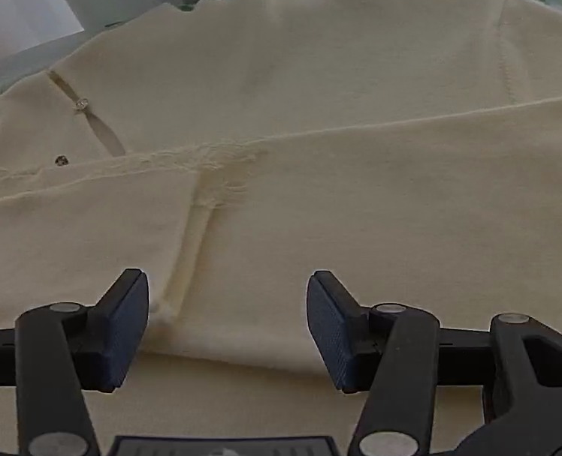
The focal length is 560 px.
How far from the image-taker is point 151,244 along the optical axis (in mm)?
232

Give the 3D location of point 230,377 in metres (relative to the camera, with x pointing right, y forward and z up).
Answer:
(-0.017, 0.191, -0.053)

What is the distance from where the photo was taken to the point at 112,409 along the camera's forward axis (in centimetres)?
19.6

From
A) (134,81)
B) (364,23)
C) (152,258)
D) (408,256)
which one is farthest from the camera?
(134,81)

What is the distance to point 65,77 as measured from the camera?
331mm

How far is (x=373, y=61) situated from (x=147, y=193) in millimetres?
123

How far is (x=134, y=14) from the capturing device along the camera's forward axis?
39.2 centimetres

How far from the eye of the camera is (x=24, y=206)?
26.4 cm

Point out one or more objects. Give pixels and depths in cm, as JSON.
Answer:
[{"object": "cream garment", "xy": [291, 184], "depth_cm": 23.2}]

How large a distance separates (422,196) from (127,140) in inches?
6.24

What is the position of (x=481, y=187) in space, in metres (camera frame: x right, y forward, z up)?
(0.075, 0.200, 0.013)

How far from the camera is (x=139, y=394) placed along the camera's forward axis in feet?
0.645

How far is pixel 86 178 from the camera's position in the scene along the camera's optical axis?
266 mm

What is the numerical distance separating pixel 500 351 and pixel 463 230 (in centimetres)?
11.6

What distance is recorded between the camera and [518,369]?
7.6cm

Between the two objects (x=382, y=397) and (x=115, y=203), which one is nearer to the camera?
(x=382, y=397)

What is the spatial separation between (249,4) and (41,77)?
0.148m

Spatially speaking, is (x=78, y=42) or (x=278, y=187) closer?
(x=278, y=187)
